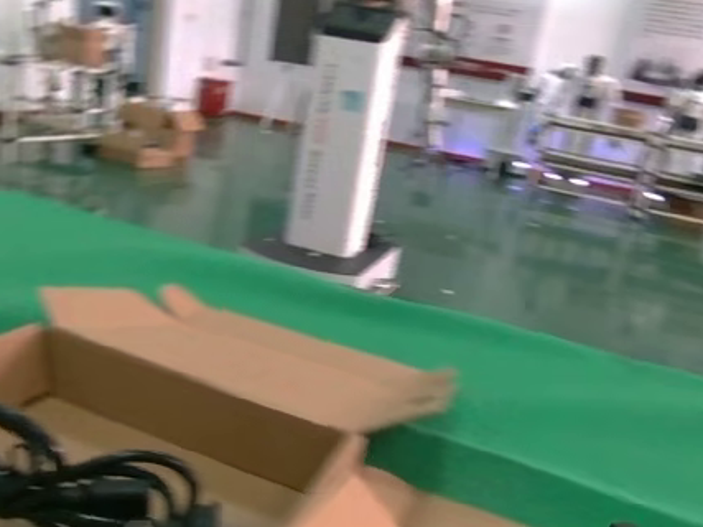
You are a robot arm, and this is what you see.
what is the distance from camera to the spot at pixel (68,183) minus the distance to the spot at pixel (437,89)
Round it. It's 1.0 m deeper.
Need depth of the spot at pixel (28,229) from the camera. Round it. That's 0.8 m.
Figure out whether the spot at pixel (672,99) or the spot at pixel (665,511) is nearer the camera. The spot at pixel (665,511) is closest.
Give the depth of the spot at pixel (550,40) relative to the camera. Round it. It's roughly 5.9 m from the lens.
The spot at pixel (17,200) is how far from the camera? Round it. Roughly 0.9 m.
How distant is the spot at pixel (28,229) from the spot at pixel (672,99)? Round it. Somewhere around 6.0 m.
